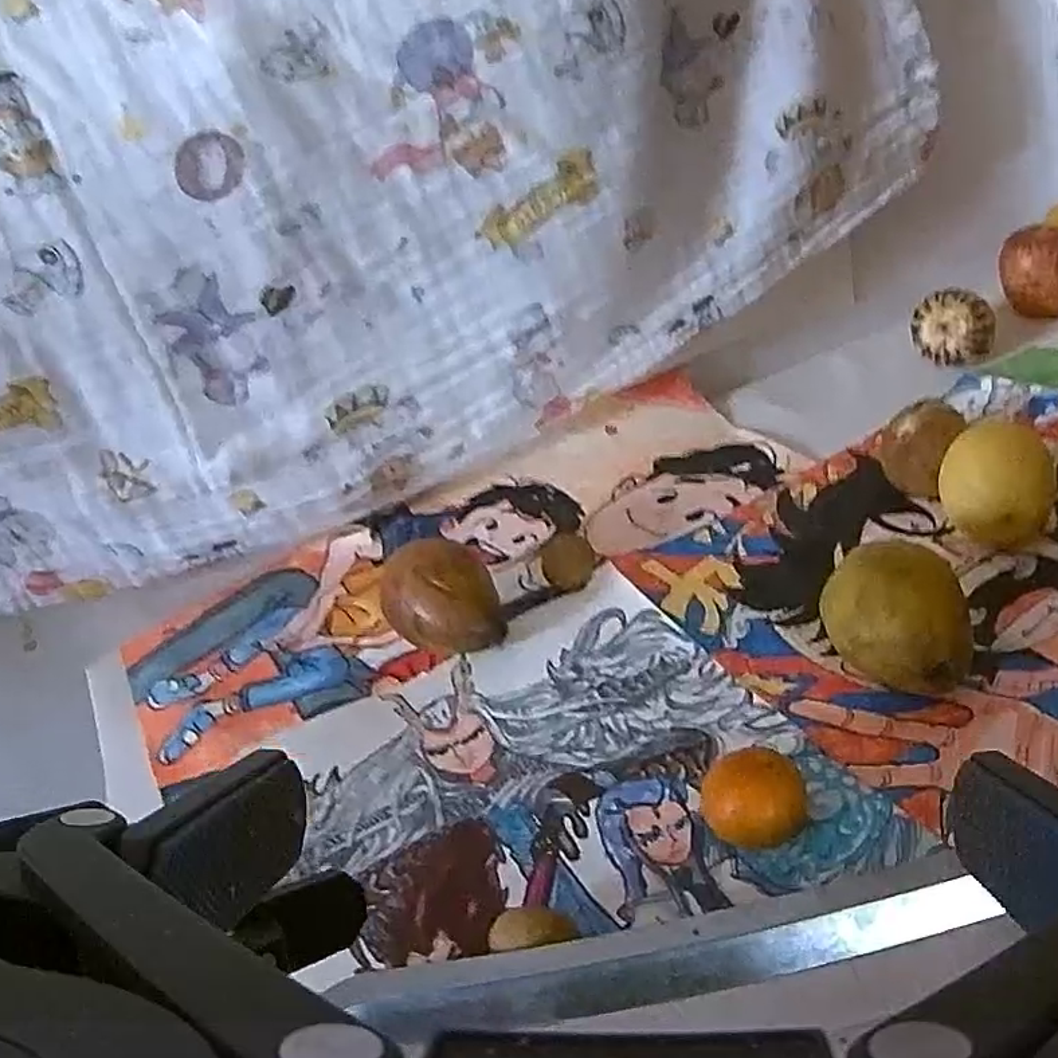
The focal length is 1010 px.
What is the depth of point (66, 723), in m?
0.534
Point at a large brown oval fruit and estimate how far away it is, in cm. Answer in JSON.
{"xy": [433, 584], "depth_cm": 44.3}
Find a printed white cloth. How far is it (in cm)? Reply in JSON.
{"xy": [142, 74], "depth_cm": 40.1}
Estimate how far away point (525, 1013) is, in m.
0.283
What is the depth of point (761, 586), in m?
0.459
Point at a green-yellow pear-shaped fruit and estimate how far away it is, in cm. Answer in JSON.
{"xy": [896, 608], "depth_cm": 35.8}
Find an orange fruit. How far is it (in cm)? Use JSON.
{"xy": [753, 802], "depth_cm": 32.7}
